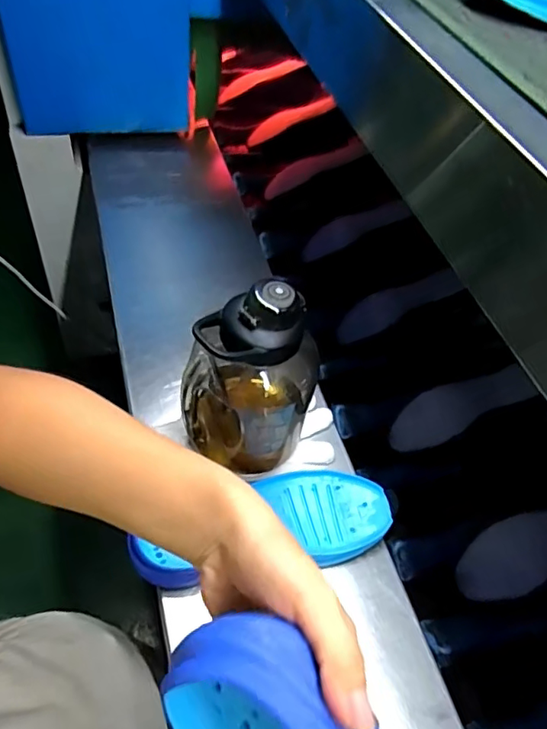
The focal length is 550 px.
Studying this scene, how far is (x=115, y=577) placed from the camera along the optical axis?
4.138 feet

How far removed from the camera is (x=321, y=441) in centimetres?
65.5

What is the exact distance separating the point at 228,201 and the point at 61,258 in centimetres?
40.2

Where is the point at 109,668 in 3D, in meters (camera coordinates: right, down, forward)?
(-0.145, 0.269, 0.491)

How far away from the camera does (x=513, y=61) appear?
0.411 m

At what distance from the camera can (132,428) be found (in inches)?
12.80

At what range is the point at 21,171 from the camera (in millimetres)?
945

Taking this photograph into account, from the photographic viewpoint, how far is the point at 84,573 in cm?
125.9

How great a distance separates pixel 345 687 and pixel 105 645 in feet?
1.226

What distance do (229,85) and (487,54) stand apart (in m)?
0.895

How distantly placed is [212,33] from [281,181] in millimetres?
261

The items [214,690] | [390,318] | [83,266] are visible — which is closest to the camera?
[214,690]

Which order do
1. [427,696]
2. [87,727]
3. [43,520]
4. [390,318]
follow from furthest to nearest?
1. [43,520]
2. [390,318]
3. [427,696]
4. [87,727]

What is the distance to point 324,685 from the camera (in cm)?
22.0

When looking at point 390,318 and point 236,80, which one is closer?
point 390,318

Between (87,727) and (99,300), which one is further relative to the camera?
(99,300)

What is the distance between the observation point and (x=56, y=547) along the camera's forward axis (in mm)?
1254

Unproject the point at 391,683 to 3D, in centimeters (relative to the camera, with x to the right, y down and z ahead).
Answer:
(10.7, 28.8, 49.4)

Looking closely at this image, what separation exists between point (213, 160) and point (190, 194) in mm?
216

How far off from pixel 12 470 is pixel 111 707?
245 mm

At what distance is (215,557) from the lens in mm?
283

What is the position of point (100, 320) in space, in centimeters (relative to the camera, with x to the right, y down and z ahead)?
(-38.2, -9.8, 123.1)

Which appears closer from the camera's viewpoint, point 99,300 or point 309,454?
point 309,454
